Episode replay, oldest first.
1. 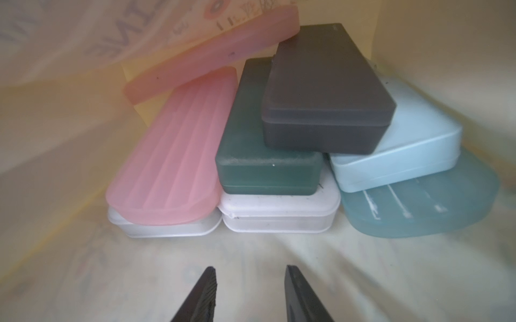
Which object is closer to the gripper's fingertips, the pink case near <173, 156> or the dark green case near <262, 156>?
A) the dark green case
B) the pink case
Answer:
A
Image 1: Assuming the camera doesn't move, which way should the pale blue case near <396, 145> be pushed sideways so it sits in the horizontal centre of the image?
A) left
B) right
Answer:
A
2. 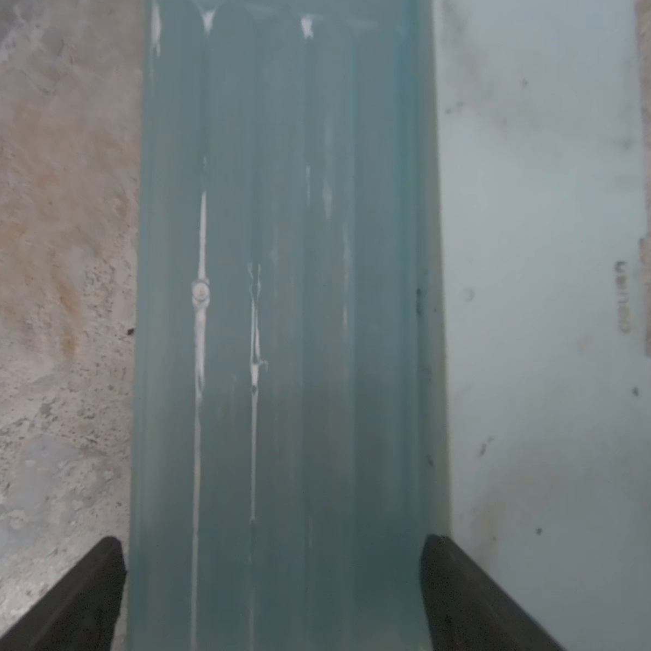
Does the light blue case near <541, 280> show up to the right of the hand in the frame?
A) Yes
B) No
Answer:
A
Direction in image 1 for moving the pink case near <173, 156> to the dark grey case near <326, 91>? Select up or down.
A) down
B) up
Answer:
B
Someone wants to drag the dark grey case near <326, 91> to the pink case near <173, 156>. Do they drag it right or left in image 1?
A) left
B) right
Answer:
A
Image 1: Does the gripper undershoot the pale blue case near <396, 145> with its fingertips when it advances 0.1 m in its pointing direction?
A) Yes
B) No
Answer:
B
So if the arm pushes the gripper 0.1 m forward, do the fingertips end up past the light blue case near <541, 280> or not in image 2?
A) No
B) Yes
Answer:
B
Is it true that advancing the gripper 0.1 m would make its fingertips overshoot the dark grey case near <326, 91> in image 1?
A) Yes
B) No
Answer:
A
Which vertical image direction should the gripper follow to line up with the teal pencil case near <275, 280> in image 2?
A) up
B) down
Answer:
A
